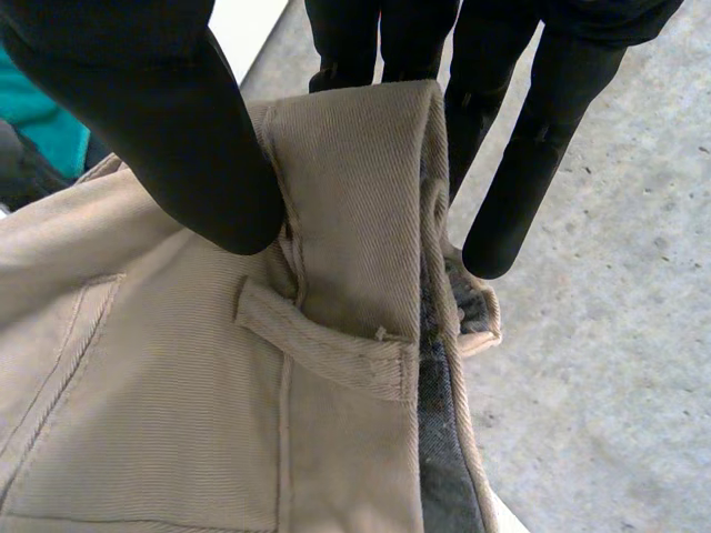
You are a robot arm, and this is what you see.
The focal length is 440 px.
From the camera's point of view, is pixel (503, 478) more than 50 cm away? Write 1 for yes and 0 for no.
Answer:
1
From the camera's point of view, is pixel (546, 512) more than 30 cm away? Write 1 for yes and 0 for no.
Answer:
1
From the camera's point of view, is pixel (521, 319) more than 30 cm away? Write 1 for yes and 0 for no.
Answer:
1
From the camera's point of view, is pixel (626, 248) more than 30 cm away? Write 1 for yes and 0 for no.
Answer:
1
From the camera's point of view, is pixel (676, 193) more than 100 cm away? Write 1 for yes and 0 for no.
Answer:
0
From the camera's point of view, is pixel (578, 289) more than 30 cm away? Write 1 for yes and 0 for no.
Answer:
1
